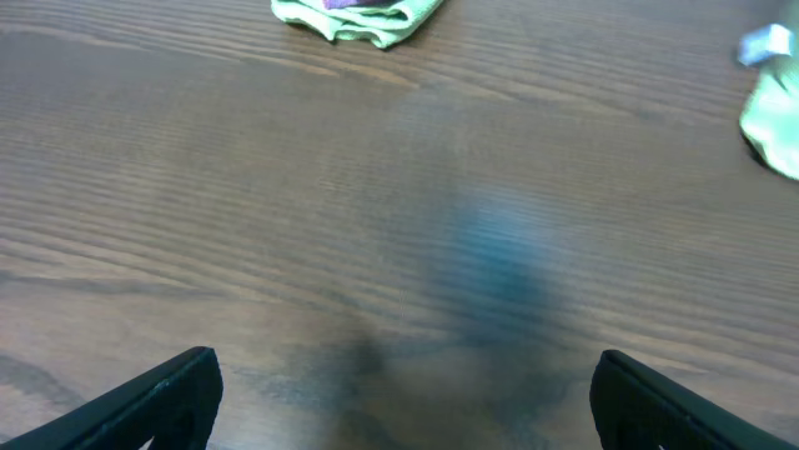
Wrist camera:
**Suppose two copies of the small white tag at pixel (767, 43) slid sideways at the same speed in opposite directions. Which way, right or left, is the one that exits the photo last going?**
left

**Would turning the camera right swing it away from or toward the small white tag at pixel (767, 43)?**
toward

